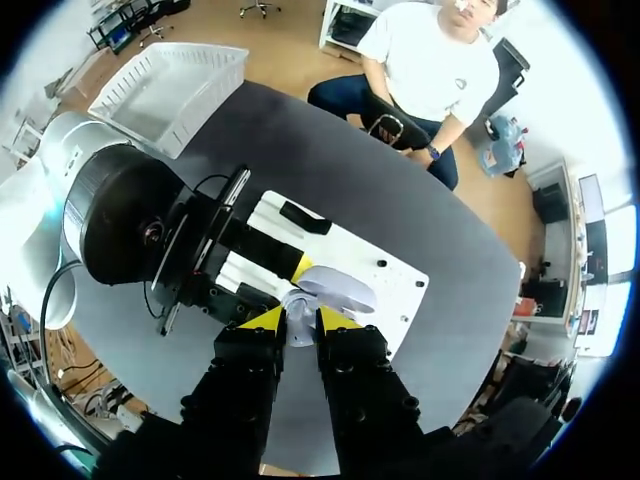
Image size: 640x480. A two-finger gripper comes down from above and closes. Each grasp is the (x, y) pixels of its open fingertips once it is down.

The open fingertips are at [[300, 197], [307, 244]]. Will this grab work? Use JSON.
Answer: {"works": true}

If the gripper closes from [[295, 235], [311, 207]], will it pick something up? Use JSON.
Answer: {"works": true}

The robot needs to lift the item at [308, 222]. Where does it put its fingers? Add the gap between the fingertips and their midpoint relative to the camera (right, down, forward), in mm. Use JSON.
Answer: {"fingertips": [[296, 235], [310, 208]], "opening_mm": 42, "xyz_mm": [-6, -16, 290]}

